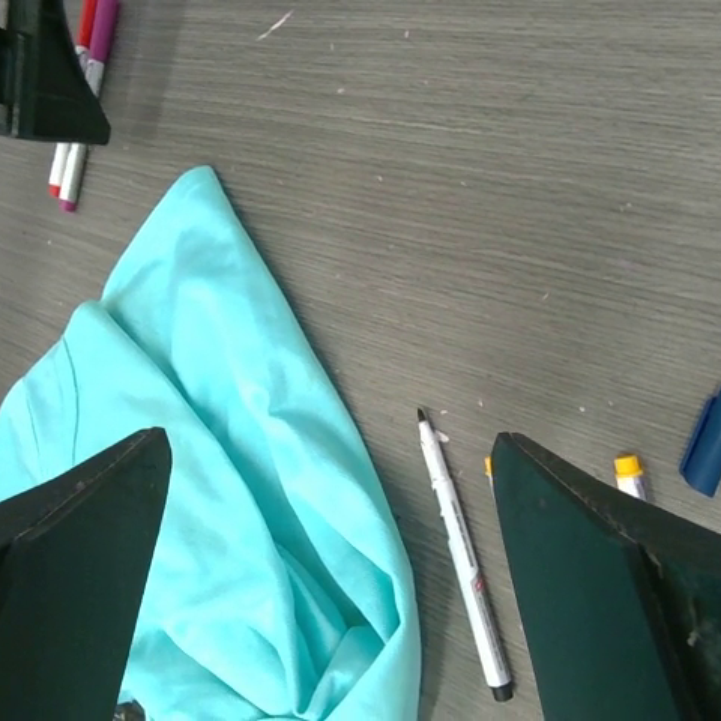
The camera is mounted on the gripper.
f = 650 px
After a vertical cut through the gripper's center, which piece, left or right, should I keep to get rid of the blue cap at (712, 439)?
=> Left
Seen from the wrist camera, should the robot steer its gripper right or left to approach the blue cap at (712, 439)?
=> Right
